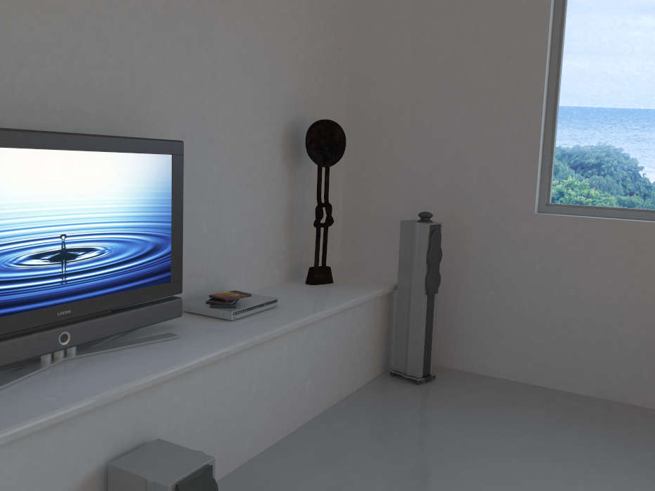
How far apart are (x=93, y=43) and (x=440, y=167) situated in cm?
258

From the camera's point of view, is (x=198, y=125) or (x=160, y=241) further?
(x=198, y=125)

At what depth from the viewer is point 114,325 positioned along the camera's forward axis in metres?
2.74

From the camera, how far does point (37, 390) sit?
2.23m

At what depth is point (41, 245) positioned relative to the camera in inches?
94.4

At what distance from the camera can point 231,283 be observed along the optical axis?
3.83 metres

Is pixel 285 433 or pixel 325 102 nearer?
pixel 285 433

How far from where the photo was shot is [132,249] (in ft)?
9.16

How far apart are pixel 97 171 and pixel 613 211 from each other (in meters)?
3.21

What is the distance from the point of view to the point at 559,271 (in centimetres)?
418

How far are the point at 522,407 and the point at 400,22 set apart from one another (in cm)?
285

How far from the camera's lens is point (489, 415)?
378cm

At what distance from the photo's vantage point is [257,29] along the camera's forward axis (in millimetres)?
3799

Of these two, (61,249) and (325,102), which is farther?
(325,102)

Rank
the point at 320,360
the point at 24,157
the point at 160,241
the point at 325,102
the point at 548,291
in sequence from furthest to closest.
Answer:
the point at 325,102 > the point at 548,291 > the point at 320,360 > the point at 160,241 > the point at 24,157

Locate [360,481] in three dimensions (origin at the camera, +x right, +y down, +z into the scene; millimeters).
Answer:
(158, 1117, 2950)

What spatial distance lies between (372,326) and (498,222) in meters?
1.15

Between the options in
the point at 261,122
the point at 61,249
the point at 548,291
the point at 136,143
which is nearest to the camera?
the point at 61,249

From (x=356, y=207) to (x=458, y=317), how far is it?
3.80ft

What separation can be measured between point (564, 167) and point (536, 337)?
1.19m

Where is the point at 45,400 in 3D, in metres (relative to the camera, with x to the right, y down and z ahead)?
(-0.96, 0.53, 2.13)

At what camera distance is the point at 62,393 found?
2.20m

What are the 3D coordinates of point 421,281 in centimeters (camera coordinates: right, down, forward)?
(63, 24, 420)
